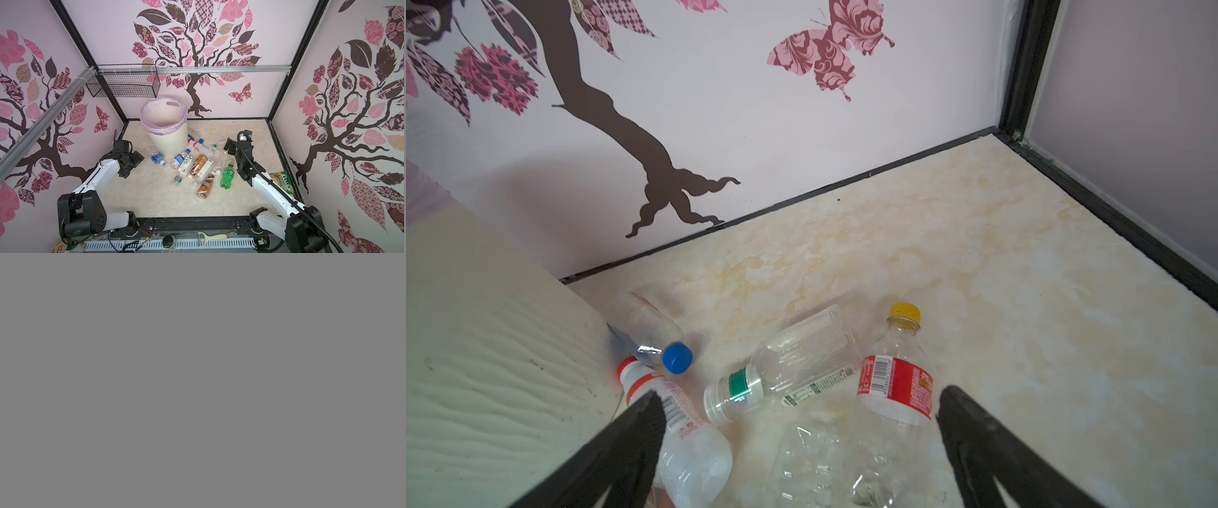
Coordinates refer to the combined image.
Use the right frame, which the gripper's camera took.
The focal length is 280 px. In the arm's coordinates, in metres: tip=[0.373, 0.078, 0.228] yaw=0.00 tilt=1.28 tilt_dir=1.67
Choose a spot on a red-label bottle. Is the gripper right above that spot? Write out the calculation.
Red-label bottle: pixel (895, 386)
Going straight down, the gripper lands at: (877, 490)
Offset right in the image ≈ 0.032 m
Offset up in the image ≈ 0.054 m
Image right, in the arm's axes = (cos(yaw), sin(yaw)) = (cos(0.00), sin(0.00)) = (1.000, 0.000)
Image up, in the arm's axes = (-sin(yaw), cos(yaw)) = (0.000, 1.000)
Move = offset right × image right + offset up × image up = 0.032 × (1.000, 0.000) + 0.054 × (0.000, 1.000) = (0.032, 0.054) m
New position = tip + move = (0.373, 0.078) + (0.032, 0.054) = (0.405, 0.132) m
Distance to move = √(0.032² + 0.054²) = 0.063 m
Lined up (within 0.02 m)? 0.063 ≥ 0.02, so no
